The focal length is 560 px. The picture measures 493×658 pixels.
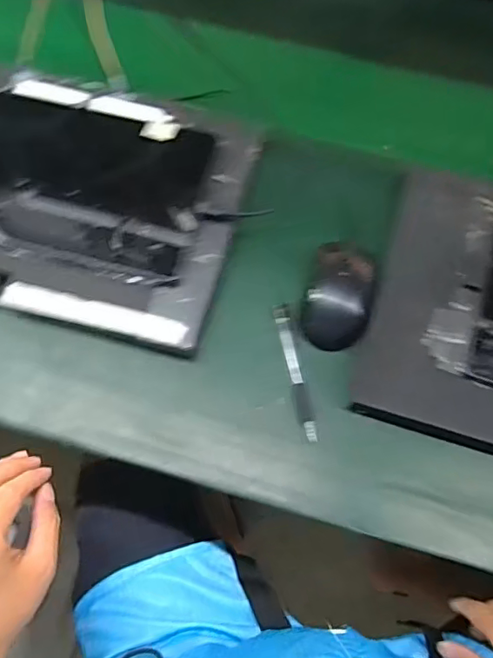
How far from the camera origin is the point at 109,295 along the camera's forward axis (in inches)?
20.39

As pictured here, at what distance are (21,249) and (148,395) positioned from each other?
183 millimetres

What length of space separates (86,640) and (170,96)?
582 millimetres

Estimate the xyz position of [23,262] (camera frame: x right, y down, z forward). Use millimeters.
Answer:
(-209, -62, 519)

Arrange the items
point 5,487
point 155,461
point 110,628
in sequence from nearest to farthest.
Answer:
1. point 5,487
2. point 155,461
3. point 110,628

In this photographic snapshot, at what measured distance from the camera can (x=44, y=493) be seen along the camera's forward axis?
423 mm

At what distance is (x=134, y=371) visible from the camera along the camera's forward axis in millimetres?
514

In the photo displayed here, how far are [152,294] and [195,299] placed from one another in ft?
0.131

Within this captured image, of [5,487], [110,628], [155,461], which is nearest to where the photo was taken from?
[5,487]

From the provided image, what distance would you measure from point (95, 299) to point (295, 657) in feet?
1.157

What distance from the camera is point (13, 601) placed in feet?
1.251

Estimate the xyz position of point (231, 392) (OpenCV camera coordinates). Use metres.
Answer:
(-0.014, 0.059, 0.509)

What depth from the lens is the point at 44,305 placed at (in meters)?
0.517

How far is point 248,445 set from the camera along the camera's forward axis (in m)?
0.493

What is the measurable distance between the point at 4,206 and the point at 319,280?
313mm

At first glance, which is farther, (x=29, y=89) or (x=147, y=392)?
(x=29, y=89)

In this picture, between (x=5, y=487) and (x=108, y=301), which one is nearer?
(x=5, y=487)

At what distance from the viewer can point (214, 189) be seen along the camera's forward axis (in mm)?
544

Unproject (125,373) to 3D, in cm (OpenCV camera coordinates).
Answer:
(-11.3, 4.2, 51.4)

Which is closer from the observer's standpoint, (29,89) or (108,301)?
(108,301)

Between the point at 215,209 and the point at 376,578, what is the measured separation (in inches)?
33.57

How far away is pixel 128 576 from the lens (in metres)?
0.591

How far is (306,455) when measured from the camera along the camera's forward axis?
49.6 cm
